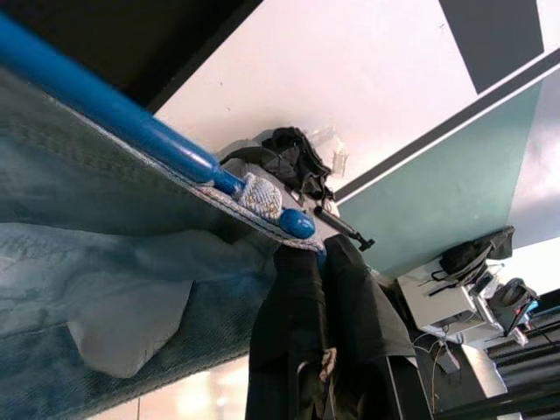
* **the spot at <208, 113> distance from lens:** 106 cm
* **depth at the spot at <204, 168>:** 7 cm
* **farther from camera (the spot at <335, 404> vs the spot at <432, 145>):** the spot at <432, 145>
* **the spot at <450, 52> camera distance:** 106 cm
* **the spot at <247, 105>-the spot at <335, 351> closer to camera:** the spot at <335, 351>
